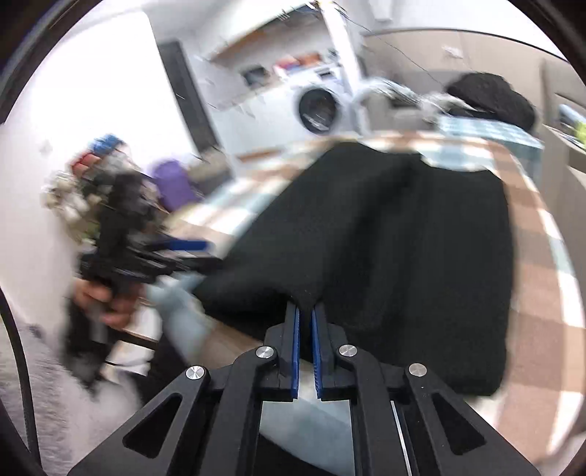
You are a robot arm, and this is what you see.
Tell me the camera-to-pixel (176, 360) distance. 19.4 cm
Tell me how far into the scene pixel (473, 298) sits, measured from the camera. 14.1 cm
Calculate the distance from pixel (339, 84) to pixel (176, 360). 241.4 cm
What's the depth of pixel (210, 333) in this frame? 21.3 cm
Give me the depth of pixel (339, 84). 174.4 cm
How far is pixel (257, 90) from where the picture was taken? 219.4 cm
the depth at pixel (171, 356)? 19.9 cm
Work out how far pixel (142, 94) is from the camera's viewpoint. 128.7 cm
